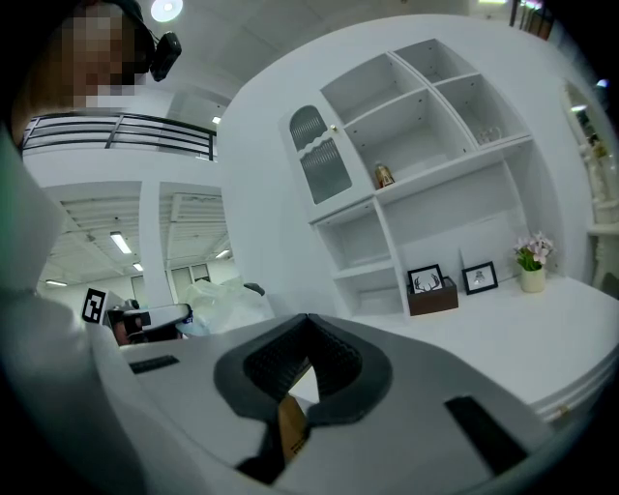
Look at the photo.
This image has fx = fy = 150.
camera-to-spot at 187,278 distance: 199 inches
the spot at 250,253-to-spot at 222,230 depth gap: 89 inches
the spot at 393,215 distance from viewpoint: 26 inches
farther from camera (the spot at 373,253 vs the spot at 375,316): the spot at 373,253
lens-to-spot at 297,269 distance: 42 inches
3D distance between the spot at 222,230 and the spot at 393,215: 162 inches
